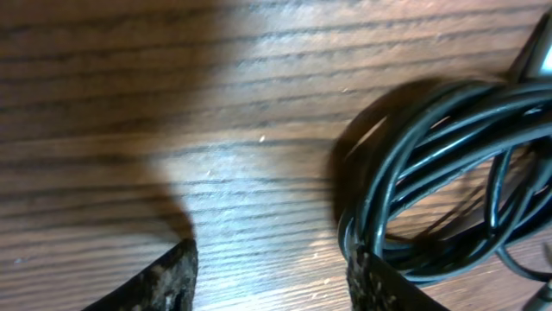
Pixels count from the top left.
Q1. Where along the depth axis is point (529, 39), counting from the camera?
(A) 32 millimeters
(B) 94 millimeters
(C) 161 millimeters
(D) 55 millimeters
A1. (B) 94 millimeters

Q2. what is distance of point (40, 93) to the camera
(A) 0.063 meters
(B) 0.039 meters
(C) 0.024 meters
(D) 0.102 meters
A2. (A) 0.063 meters

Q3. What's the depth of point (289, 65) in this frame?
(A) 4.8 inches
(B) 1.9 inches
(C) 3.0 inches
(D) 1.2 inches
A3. (C) 3.0 inches

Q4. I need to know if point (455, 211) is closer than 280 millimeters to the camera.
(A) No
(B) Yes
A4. (B) Yes

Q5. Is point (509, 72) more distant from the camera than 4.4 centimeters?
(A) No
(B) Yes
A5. (B) Yes

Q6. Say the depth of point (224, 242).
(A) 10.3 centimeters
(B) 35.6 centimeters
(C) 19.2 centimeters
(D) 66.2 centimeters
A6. (A) 10.3 centimeters

